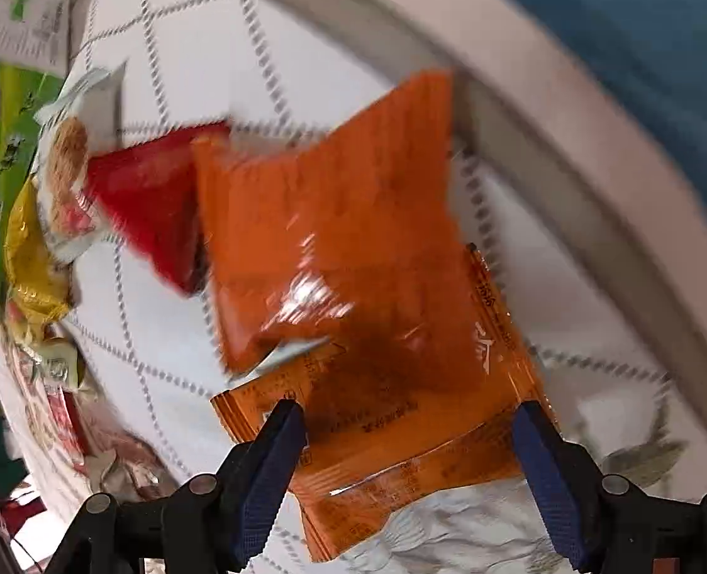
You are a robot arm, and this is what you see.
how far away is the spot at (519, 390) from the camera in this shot 11.2 cm
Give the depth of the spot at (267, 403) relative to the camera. 12.9 cm
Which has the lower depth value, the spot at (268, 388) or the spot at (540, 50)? The spot at (540, 50)
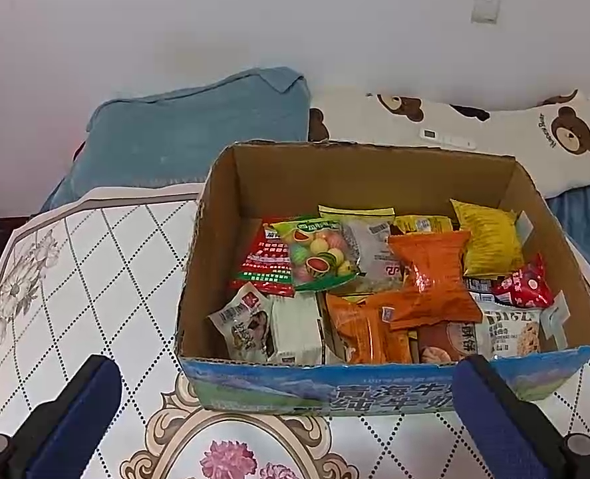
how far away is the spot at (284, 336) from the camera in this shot 35.0 cm
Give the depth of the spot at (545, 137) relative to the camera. 98.5 cm
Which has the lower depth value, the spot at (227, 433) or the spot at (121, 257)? The spot at (227, 433)
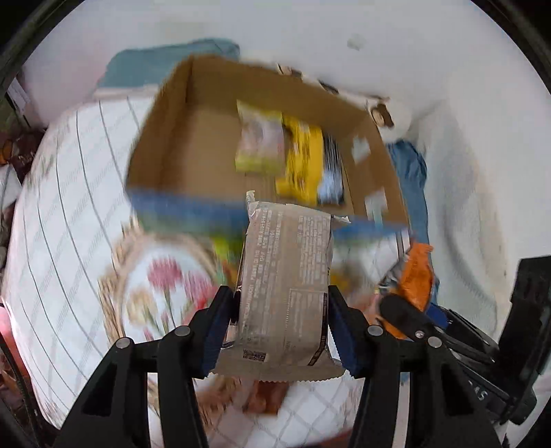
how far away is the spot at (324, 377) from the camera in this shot 10.2 cm
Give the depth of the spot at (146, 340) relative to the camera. 20.8 cm
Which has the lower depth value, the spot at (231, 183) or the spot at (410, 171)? The spot at (231, 183)
